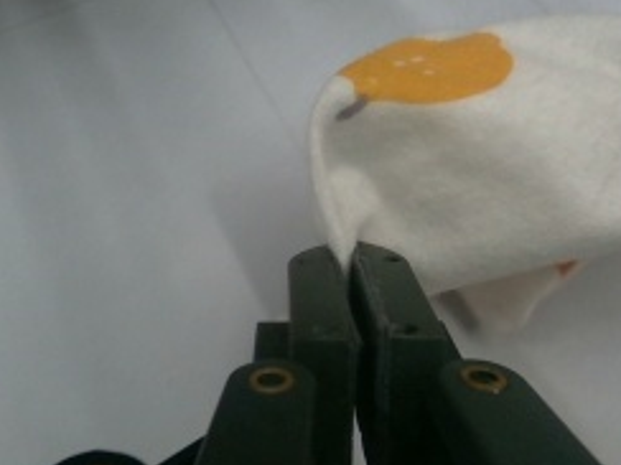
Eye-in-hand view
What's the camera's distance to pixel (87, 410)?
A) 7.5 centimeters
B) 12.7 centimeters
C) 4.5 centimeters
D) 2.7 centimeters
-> B
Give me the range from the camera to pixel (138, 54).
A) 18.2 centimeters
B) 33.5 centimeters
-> A
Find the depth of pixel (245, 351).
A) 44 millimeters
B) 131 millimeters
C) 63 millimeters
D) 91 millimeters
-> B
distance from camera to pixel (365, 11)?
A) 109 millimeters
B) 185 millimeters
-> B
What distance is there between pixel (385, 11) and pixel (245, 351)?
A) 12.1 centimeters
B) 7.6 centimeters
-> A
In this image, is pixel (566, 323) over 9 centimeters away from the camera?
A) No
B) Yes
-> B
